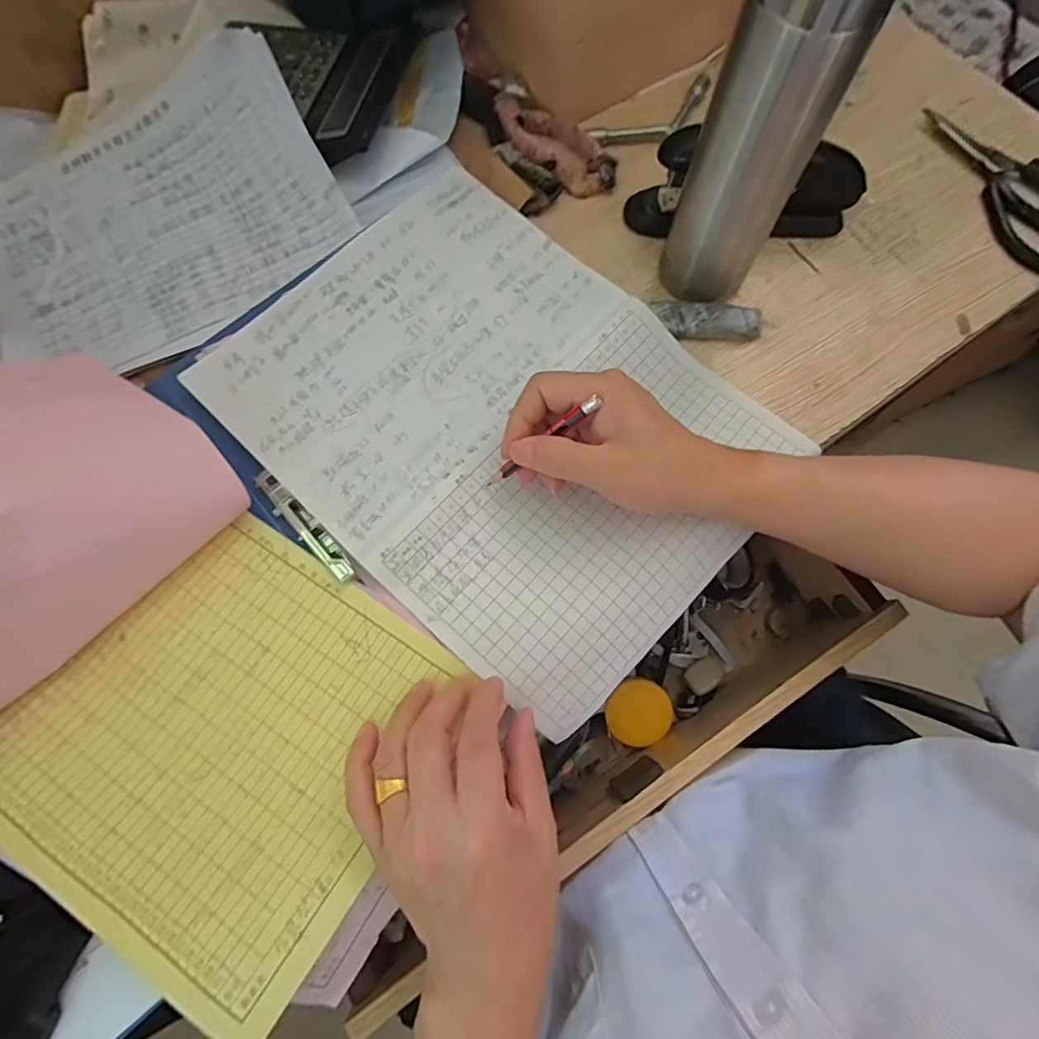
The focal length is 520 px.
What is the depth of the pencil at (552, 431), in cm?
30.0
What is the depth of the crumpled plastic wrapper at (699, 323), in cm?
37.6
